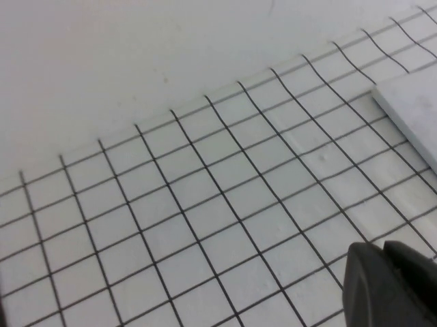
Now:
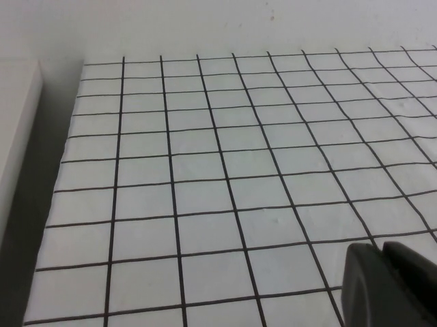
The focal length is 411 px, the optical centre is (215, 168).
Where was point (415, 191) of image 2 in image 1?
hidden
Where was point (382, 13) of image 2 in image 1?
[280, 39]
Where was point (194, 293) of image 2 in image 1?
out of view
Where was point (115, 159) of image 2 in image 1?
out of view
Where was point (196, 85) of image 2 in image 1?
[109, 193]
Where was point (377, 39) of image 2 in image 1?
[280, 62]
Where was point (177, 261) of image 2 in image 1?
out of view
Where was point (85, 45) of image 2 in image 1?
out of view
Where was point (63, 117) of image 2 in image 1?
out of view
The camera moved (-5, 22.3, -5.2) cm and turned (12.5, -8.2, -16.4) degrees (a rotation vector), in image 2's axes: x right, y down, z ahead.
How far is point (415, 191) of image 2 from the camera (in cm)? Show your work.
Match in image 1: hidden, so can't triangulate
Depth ≈ 40.2 cm
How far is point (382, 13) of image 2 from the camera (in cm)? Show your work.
Match in image 1: (280, 39)
Lens distortion: small
Without the rotation = (280, 39) rotated by (-12.5, 8.2, 16.4) degrees = (359, 160)
Parallax in y = 160 − 13 = 147 px
Pixels from centre = 160 − 168 = -8 px
Depth = (focal length × move down − pixels from centre × move ahead) / parallax = (411 × 22.3 − (-8) × (-5.2)) / 147 = (9165.3 − 41.6) / 147 = 9123.7 / 147 = 62.1 cm
